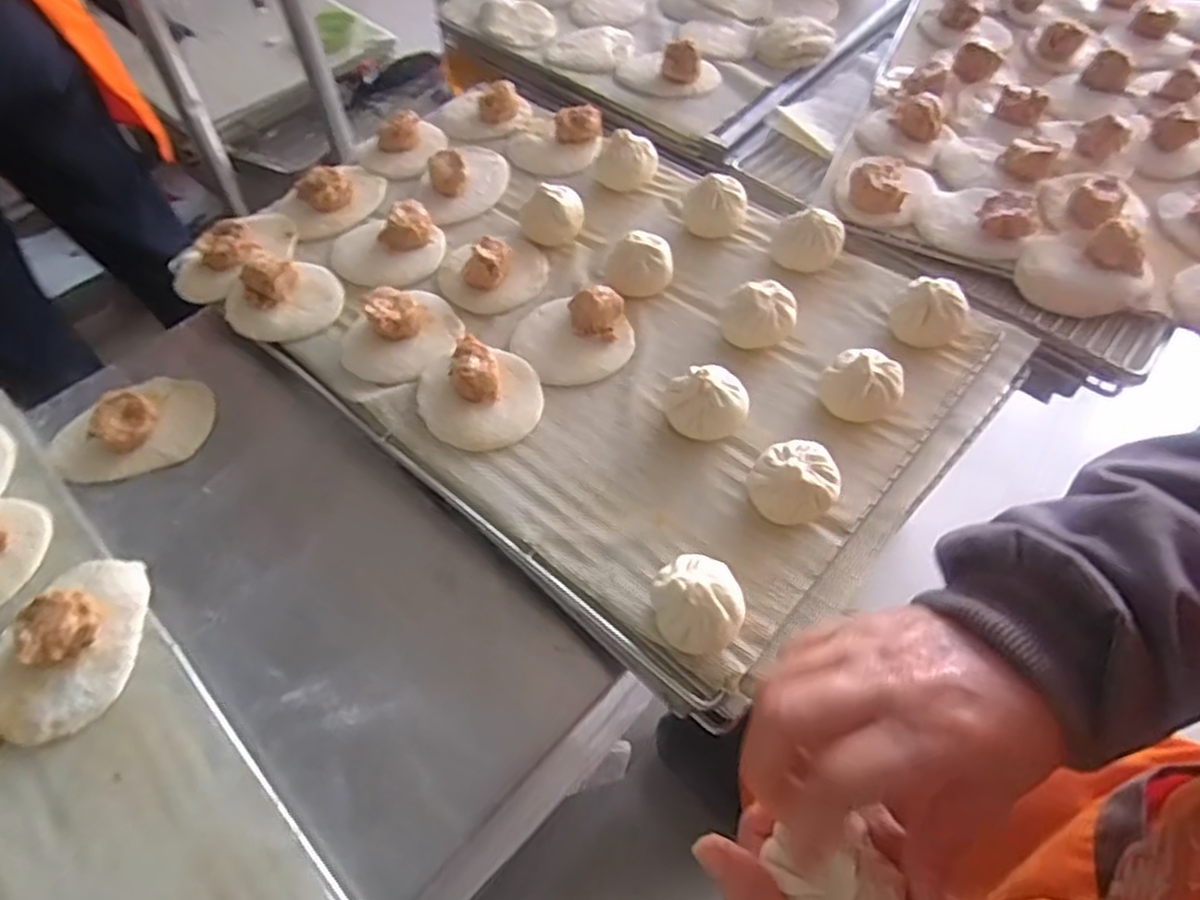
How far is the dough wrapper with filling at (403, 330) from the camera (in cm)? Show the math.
Endpoints: (343, 336), (463, 336)
Real size ~ 9.3 cm
Size in pixels = 463 - 343 = 120 px
Focal length ~ 730 px
Depth = focal length * real size / size in pixels = 730 * 9.3 / 120 = 56.6 cm
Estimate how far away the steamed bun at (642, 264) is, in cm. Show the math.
Endpoints: (603, 265), (673, 265)
Real size ~ 5.7 cm
Size in pixels = 673 - 603 = 70 px
Depth = focal length * real size / size in pixels = 730 * 5.7 / 70 = 59.4 cm
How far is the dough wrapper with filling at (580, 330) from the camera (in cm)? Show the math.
Endpoints: (509, 350), (624, 306)
Real size ~ 9.5 cm
Size in pixels = sqrt((624 - 509)**2 + (350 - 306)**2) = 123 px
Depth = focal length * real size / size in pixels = 730 * 9.5 / 123 = 56.4 cm
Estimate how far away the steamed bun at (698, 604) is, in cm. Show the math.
Endpoints: (696, 553), (696, 656)
Real size ~ 6.1 cm
Size in pixels = 656 - 553 = 103 px
Depth = focal length * real size / size in pixels = 730 * 6.1 / 103 = 43.2 cm
